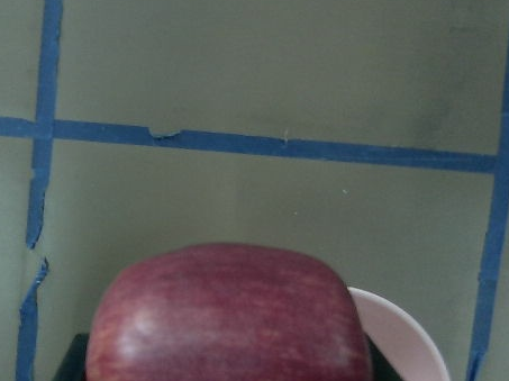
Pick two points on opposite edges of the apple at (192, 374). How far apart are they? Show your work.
Real span ≈ 6.6 cm
Endpoints: (87, 374), (371, 374)
Apparent span = 371 - 87 = 284 px
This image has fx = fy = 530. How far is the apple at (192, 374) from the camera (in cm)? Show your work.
Depth = focal length × real span / apparent span = 530 × 6.6 / 284 = 12.3 cm
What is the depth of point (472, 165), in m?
0.280
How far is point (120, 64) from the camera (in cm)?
27.2
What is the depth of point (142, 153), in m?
0.276
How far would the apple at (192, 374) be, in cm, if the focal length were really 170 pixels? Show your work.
Depth = focal length × real span / apparent span = 170 × 6.6 / 284 = 4.0 cm
